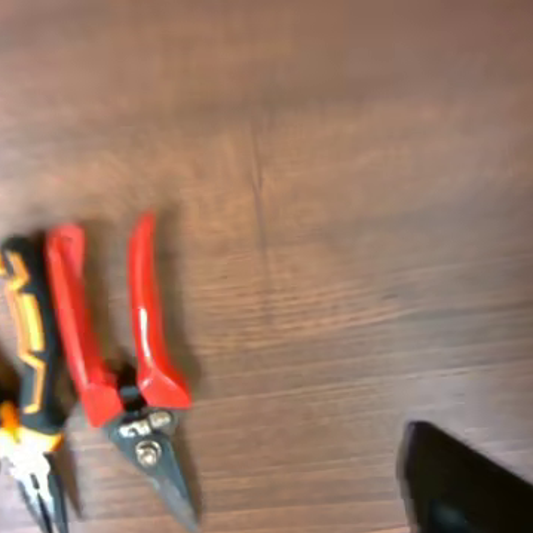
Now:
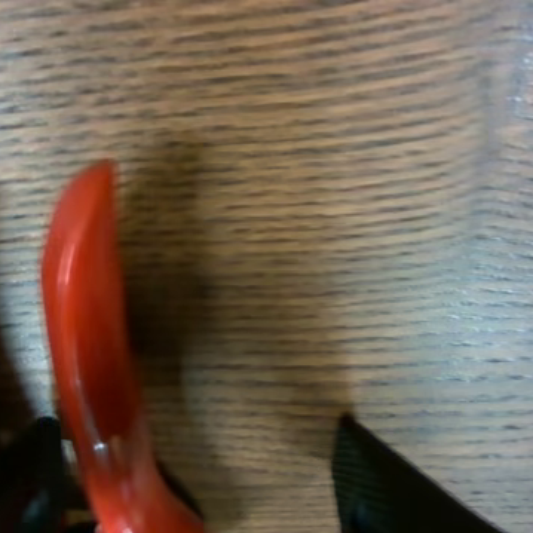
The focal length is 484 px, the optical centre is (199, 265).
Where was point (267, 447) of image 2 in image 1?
[203, 332]
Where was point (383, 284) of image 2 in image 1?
[234, 250]
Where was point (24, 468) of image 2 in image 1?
on the gripper
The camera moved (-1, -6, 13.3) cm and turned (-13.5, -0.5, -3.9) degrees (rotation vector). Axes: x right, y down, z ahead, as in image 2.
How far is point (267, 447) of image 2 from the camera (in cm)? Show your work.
Match in image 1: (203, 332)
Lens distortion: small
Without the rotation = (203, 332) rotated by (13.5, 0.5, 3.9) degrees = (207, 218)
Parallax in y = 218 - 447 = -229 px
Pixels from centre = 218 - 265 = -47 px
Depth = (focal length * move down - pixels from centre * move ahead) / parallax = (484 * (-6) - (-47) * 13.3) / (-229) = (-2904 - (-625.1)) / (-229) = -2278.9 / (-229) = 10.0 cm
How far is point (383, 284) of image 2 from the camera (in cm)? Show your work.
Match in image 1: (234, 250)
Lens distortion: small
Without the rotation = (234, 250) rotated by (13.5, 0.5, 3.9) degrees = (245, 136)
Parallax in y = 136 - 284 = -148 px
Pixels from centre = 136 - 265 = -129 px
Depth = (focal length * move down - pixels from centre * move ahead) / parallax = (484 * (-6) - (-129) * 13.3) / (-148) = (-2904 - (-1715.7)) / (-148) = -1188.3 / (-148) = 8.0 cm
